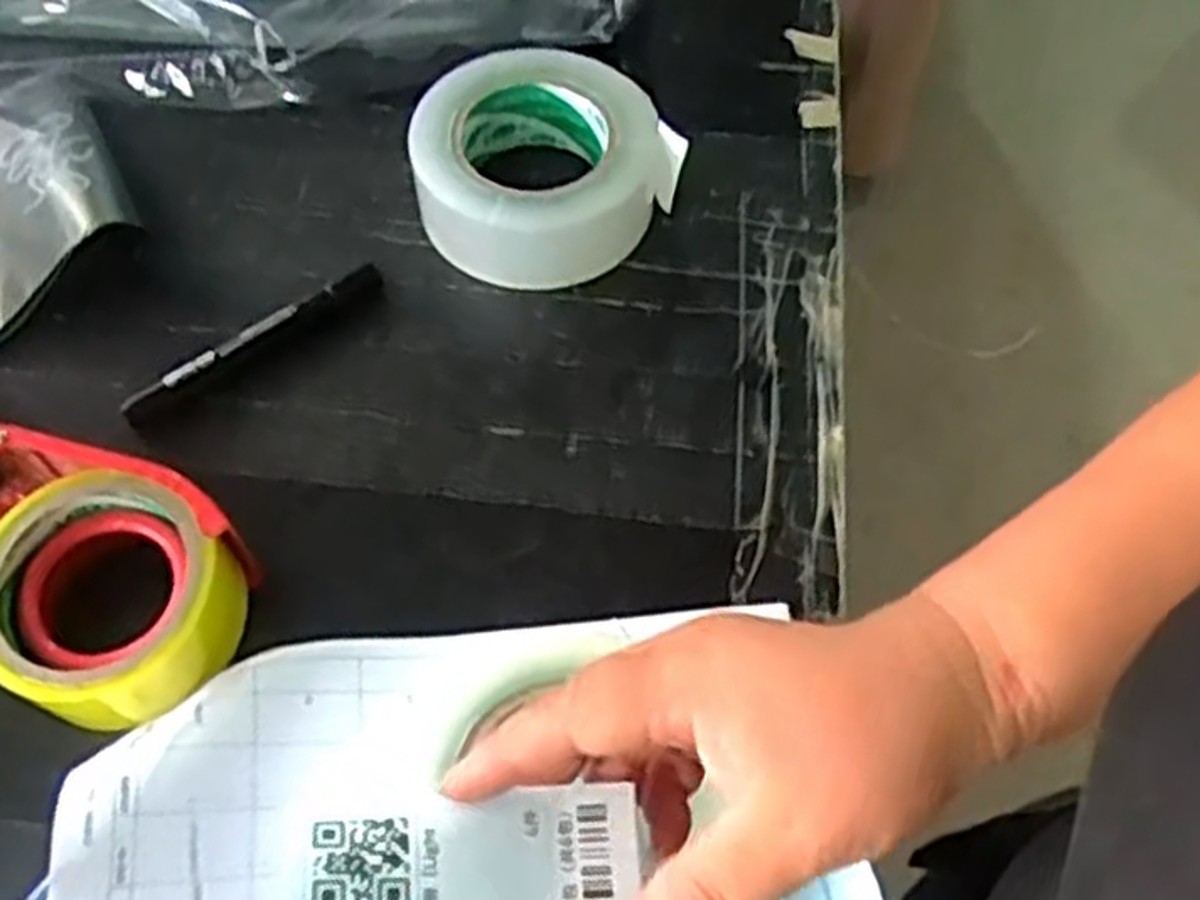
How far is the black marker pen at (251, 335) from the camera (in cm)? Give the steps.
Edges: (121, 414), (380, 273)
Actual size parallel to the image plane ≈ 14.1 cm
Size in pixels = √((380 - 121)² + (414 - 273)²) = 295 px
Focal length ≈ 1110 px
Distance from the camera = focal length · actual size / size in pixels = 1110 · 14.1 / 295 = 53.1 cm
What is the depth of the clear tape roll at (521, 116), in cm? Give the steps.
Edges: (406, 147), (687, 147)
Actual size parallel to the image plane ≈ 14.5 cm
Size in pixels = 687 - 406 = 281 px
Distance from the camera = focal length · actual size / size in pixels = 1110 · 14.5 / 281 = 57.3 cm
